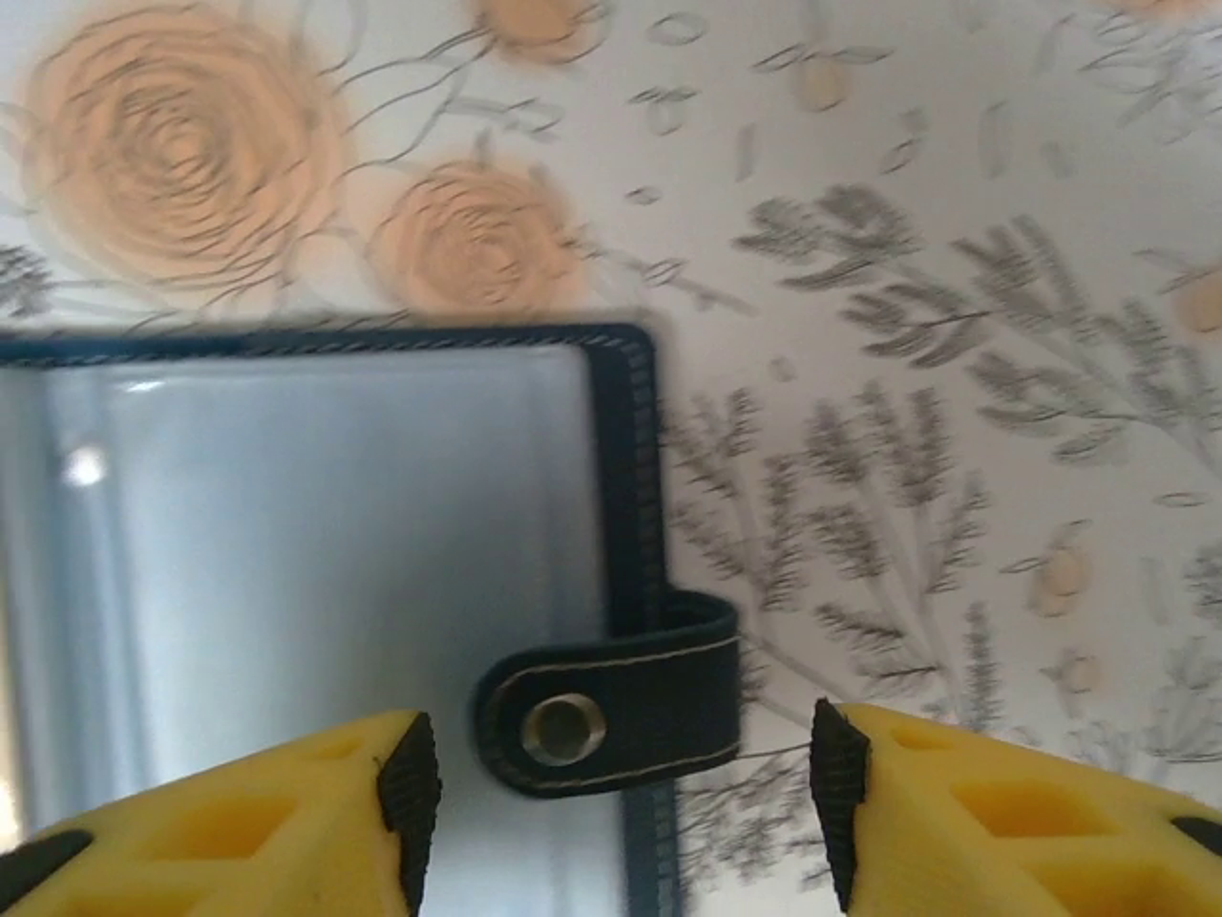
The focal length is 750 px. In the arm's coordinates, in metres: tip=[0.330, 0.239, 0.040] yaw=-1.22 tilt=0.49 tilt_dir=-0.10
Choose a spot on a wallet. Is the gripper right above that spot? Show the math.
Wallet: at (273, 535)
Where the gripper would land: (602, 706)
Gap right in the picture ~ -0.046 m
Gap up in the picture ~ 0.025 m
Picture right, in the arm's axes = (cos(yaw), sin(yaw)) = (cos(-1.22), sin(-1.22)) = (0.344, -0.939)
Picture up, in the arm's axes = (-sin(yaw), cos(yaw)) = (0.939, 0.344)
Move = gap right * picture right + gap up * picture up = -0.046 * (0.344, -0.939) + 0.025 * (0.939, 0.344) = (0.008, 0.052) m
New position = tip + move = (0.330, 0.239) + (0.008, 0.052) = (0.338, 0.291) m
Distance to move = sqrt(0.008**2 + 0.052**2) = 0.053 m
Lined up (within 0.02 m)? 0.053 >= 0.02, so no
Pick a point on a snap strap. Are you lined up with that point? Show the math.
Snap strap: at (631, 711)
Where the gripper would land: (602, 706)
Gap right in the picture ~ 0.004 m
Gap up in the picture ~ -0.001 m
Picture right, in the arm's axes = (cos(yaw), sin(yaw)) = (cos(-1.22), sin(-1.22)) = (0.344, -0.939)
Picture up, in the arm's axes = (-sin(yaw), cos(yaw)) = (0.939, 0.344)
Move = gap right * picture right + gap up * picture up = 0.004 * (0.344, -0.939) + (-0.001) * (0.939, 0.344) = (0.000, -0.004) m
New position = tip + move = (0.330, 0.239) + (0.000, -0.004) = (0.330, 0.235) m
Distance to move = sqrt(0.000**2 + (-0.004)**2) = 0.004 m
Lined up (within 0.02 m)? 0.004 < 0.02, so yes
